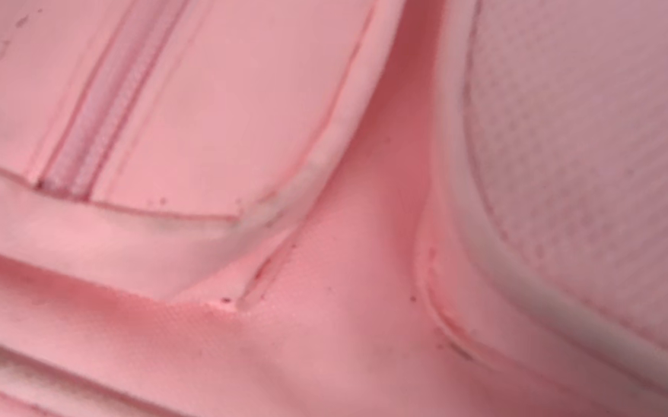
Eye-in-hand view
* **farther one between the surface at (415, 20) and the surface at (147, 164):** the surface at (415, 20)
* **3D distance between the surface at (106, 358) and the surface at (191, 123):** 4 cm
* **range the surface at (125, 375) to the surface at (152, 48):** 5 cm
* **distance camera to the surface at (163, 17):** 8 cm
* **depth of the surface at (125, 375):** 7 cm
